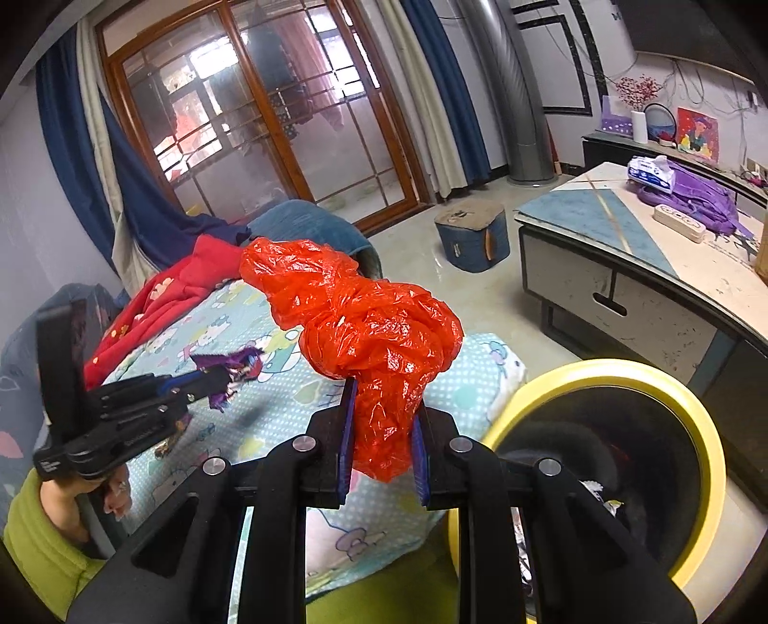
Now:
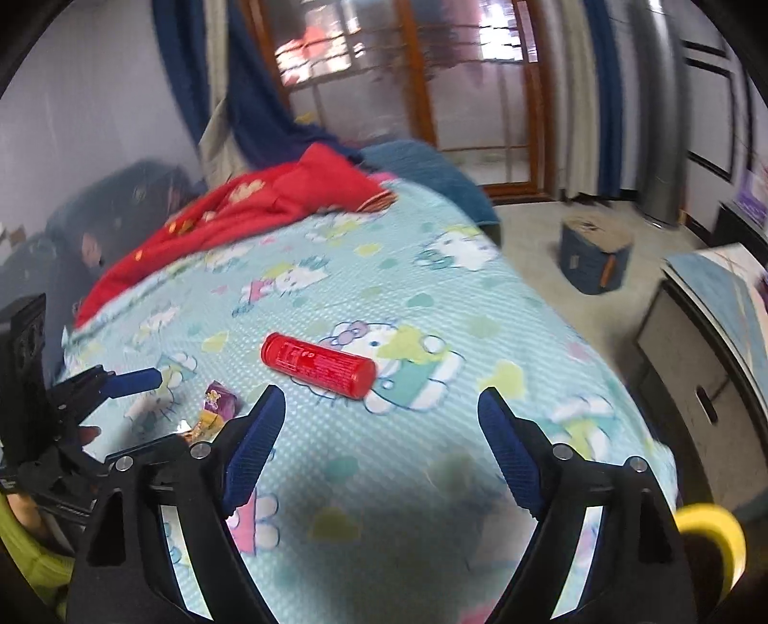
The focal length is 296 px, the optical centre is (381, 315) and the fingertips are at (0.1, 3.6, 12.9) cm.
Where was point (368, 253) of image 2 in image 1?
[253, 300]
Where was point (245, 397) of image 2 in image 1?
[194, 408]
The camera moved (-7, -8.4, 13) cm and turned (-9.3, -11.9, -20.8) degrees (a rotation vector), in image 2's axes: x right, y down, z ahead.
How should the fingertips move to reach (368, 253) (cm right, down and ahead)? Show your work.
Same point in image 1: (253, 300)
Lens distortion: too large to triangulate
Depth by eye ≈ 36.3 cm
Right of the camera ≈ -1.6 cm
Down from the camera ≈ -7.8 cm
Offset = (right, down, depth) - fingertips = (-1.6, -7.8, 36.3) - (0.1, 3.6, 12.9) = (-1.7, -11.4, 23.4) cm
Between the fingers? no
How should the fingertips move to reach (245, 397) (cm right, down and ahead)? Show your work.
Same point in image 1: (194, 408)
Lens distortion: significant, but it mostly cancels in the depth
With the camera's turn undone = (194, 408) rotated by (9.3, 11.9, 20.8) degrees = (263, 299)
Parallax in y = 299 - 397 = -98 px
Pixels from centre = 299 - 315 = -16 px
Depth = (focal length · move down - pixels from centre · move ahead) / parallax = (296 · (-8.4) - (-16) · 13) / (-98) = (-2486.4 - (-208)) / (-98) = -2278.4 / (-98) = 23.2 cm
Right of the camera ≈ -11.9 cm
Down from the camera ≈ 7.2 cm
Offset = (right, down, depth) - fingertips = (-11.9, 7.2, 23.2) - (0.1, 3.6, 12.9) = (-12.0, 3.6, 10.3) cm
Between the fingers? no
